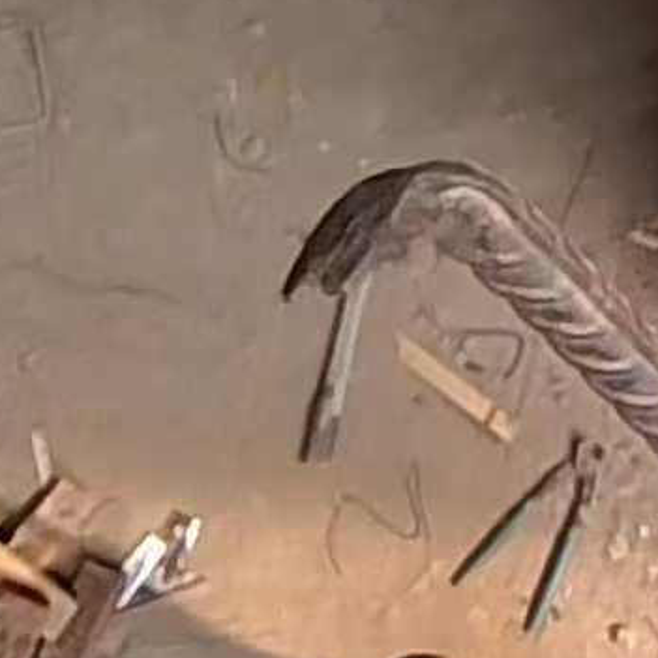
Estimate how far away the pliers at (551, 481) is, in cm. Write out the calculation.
Edge pixels: (580, 435), (526, 633)
Real size across the view ≈ 23.4 cm
Apparent size = √((580 - 526)² + (633 - 435)²) = 205 px
Focal length ≈ 1450 px
Distance from the camera = focal length · real size / apparent size = 1450 · 23.4 / 205 = 165.5 cm
